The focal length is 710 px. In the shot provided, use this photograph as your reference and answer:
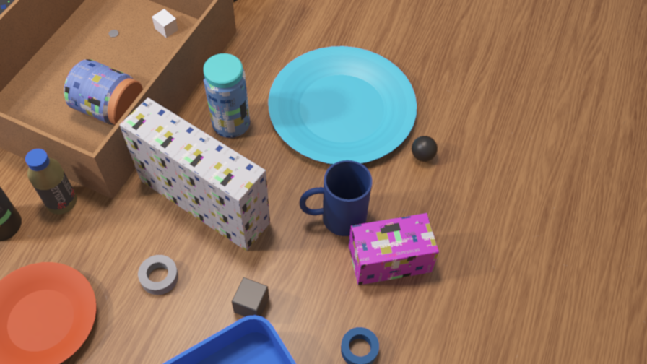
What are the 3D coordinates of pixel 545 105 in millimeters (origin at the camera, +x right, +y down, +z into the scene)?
(390, -134, 1251)

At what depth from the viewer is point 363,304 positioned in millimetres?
1050

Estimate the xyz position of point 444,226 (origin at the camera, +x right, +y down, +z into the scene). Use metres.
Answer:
(0.190, 0.070, 1.121)

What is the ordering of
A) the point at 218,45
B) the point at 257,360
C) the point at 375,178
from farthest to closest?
1. the point at 218,45
2. the point at 375,178
3. the point at 257,360

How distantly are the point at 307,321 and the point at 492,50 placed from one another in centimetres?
62.4

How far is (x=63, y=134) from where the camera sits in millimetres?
1192

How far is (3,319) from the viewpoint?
101.8 centimetres

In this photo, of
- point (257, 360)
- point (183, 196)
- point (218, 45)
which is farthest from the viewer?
point (218, 45)

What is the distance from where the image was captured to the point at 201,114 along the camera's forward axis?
1.224 m

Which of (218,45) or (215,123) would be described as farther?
(218,45)

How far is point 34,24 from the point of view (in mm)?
1248

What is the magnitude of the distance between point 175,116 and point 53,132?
11.43 inches

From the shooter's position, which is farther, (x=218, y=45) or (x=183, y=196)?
(x=218, y=45)

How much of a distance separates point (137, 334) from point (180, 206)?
0.696 ft

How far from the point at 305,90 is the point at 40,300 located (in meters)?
0.548

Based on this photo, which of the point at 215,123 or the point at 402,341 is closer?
the point at 402,341

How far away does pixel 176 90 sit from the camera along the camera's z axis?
3.905 feet

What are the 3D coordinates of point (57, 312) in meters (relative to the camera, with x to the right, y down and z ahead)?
(-0.384, 0.188, 1.029)

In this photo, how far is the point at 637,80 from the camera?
1.286m

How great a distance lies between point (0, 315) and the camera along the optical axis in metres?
1.019

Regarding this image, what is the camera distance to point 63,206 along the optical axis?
3.617 feet

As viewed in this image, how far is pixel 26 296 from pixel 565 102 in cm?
93.9

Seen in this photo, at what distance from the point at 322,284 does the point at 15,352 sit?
0.442 meters
